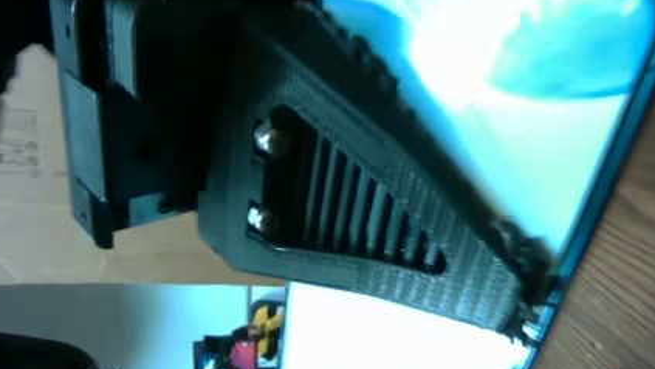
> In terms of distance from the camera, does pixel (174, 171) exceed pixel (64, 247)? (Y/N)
N.
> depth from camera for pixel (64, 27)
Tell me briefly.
Estimated at 11.0 cm.
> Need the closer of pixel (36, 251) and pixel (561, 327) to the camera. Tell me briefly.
I'd say pixel (561, 327).
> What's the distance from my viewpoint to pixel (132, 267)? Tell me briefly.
The camera is 92.1 cm from pixel (132, 267).
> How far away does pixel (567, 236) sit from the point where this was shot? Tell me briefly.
It's about 26.3 cm away.
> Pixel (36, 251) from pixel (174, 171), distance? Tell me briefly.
It's about 91.1 cm.
